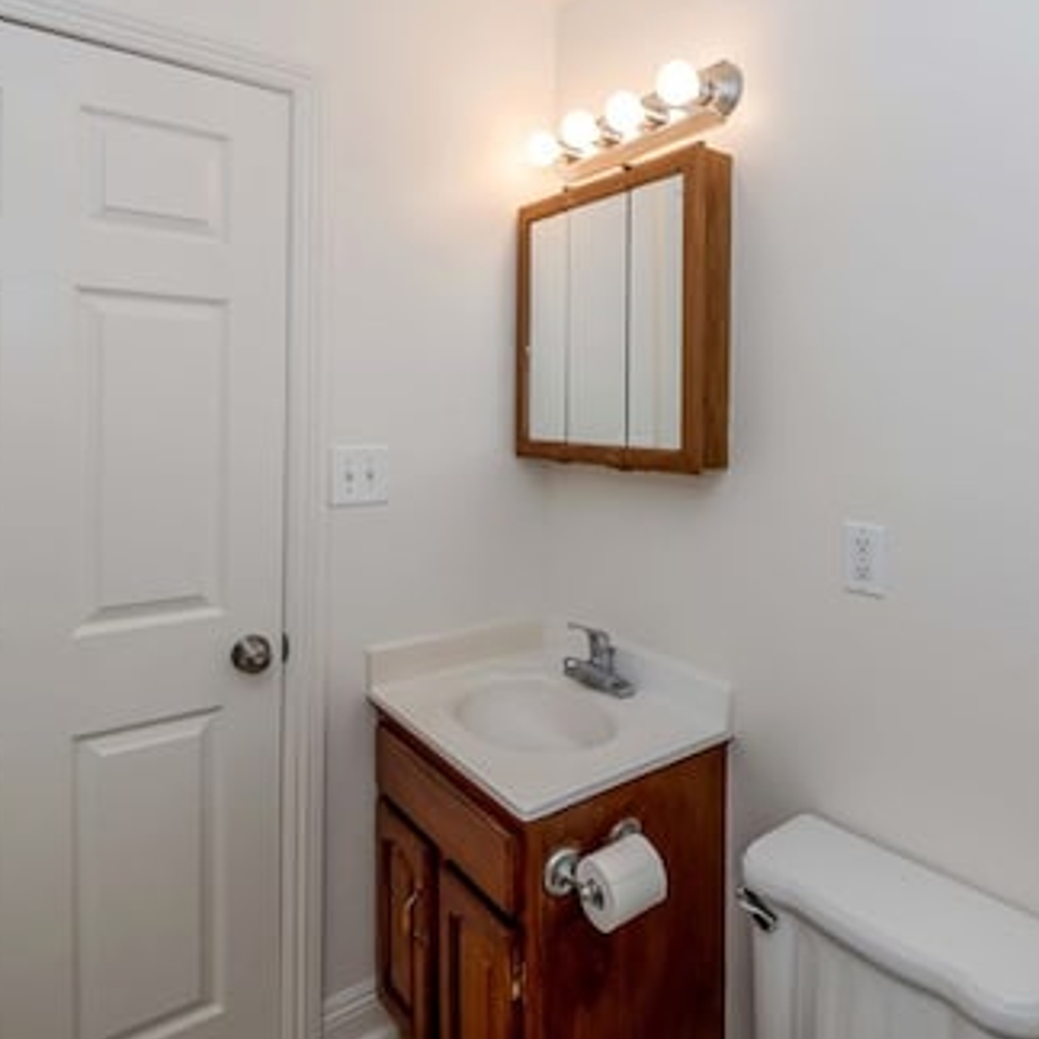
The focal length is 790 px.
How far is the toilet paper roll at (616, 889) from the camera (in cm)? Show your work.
Opposite edges: (580, 904), (662, 857)
True size ≈ 13.9 cm
Size in pixels = sqrt((662 - 580)^2 + (904 - 857)^2) = 95 px
Distance = focal length * true size / size in pixels = 790 * 13.9 / 95 = 115.6 cm
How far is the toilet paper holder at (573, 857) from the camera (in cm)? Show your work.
Opposite edges: (548, 892), (633, 818)
True size ≈ 17.0 cm
Size in pixels = sqrt((633 - 548)^2 + (892 - 818)^2) = 113 px
Distance = focal length * true size / size in pixels = 790 * 17.0 / 113 = 118.8 cm
